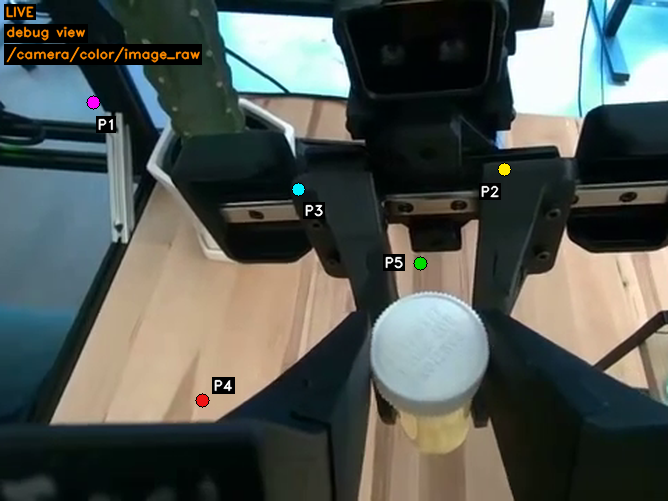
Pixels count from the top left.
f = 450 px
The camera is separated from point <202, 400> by 0.466 metres.
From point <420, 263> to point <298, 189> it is 0.401 metres.
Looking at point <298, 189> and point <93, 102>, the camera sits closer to point <298, 189>.
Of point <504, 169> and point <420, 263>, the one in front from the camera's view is point <504, 169>.
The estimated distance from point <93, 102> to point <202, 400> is 1.931 metres.
